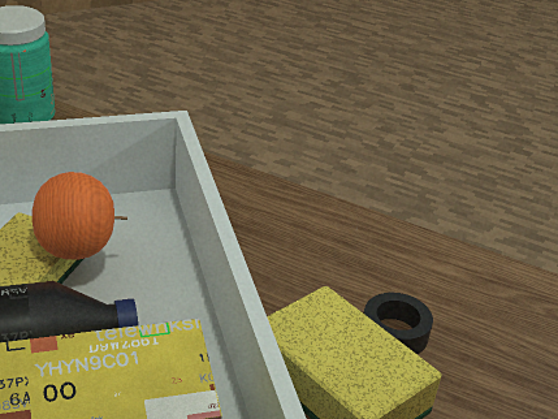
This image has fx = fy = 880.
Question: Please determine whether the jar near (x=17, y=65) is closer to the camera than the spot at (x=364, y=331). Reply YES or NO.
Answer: NO

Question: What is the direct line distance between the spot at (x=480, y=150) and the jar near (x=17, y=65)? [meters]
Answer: 2.065 meters

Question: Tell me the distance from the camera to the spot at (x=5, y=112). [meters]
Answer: 0.827 meters

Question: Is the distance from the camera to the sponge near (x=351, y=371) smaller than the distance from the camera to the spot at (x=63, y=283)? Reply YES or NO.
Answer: YES

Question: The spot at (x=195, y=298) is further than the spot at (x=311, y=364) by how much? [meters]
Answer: 0.095 meters

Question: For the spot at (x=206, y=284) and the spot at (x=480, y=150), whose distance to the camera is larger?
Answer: the spot at (x=480, y=150)

